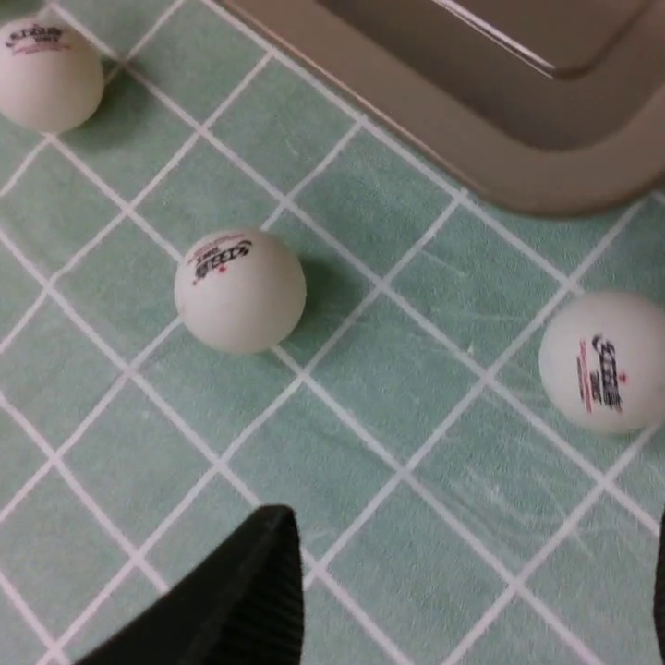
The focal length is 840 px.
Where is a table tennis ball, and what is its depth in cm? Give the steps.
Position in the image: (612, 352)
Edges: (611, 292), (611, 434)
Apparent span = 434 − 292 = 142 px
Real span ≈ 3.9 cm
Distance = focal length × real span ÷ apparent span = 840 × 3.9 ÷ 142 = 23.1 cm
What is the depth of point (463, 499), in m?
0.257
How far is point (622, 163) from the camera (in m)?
0.177
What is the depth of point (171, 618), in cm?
8.5
